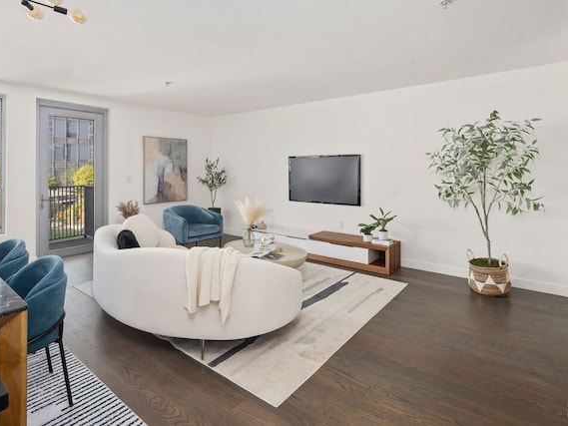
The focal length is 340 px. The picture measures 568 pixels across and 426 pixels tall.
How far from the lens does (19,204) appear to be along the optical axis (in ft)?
16.0

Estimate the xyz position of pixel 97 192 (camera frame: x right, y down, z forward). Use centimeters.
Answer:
(-306, -35, 576)

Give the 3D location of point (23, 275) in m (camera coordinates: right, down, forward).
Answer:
(-1.57, 0.38, 2.14)

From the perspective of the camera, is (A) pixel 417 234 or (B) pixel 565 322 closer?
(B) pixel 565 322

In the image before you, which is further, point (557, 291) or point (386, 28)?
point (557, 291)

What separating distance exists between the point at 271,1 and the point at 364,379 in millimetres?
2622

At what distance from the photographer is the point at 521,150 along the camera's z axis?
3729 millimetres

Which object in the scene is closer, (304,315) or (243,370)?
(243,370)

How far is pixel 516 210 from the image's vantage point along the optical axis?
3.48 meters

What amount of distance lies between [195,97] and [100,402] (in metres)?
4.49

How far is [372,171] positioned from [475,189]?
1405 mm

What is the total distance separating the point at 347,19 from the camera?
2640 mm

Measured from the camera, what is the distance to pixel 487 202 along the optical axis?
3990 mm

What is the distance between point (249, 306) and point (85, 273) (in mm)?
3103

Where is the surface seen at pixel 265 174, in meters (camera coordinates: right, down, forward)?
(-0.35, -0.73, 6.41)

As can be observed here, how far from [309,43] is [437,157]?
2.24 m

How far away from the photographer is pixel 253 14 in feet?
8.50

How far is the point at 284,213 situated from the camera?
6.10 m

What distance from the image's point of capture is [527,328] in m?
2.82

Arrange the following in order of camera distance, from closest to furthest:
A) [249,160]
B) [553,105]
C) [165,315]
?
[165,315]
[553,105]
[249,160]

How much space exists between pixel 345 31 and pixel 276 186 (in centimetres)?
359

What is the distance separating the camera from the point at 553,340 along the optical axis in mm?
2607

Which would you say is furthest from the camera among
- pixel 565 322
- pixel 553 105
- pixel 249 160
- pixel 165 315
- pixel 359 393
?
pixel 249 160
